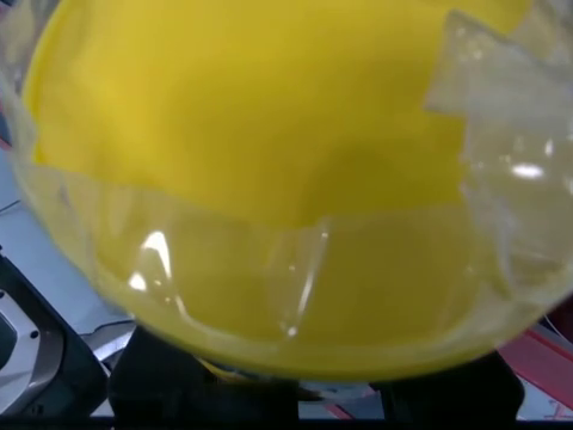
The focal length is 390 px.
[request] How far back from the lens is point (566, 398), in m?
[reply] 0.255
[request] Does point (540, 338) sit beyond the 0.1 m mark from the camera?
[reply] Yes
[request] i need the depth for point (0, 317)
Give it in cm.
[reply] 37.4
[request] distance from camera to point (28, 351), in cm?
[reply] 36.0
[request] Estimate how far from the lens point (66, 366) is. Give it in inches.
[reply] 14.3
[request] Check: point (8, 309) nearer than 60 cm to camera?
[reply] Yes
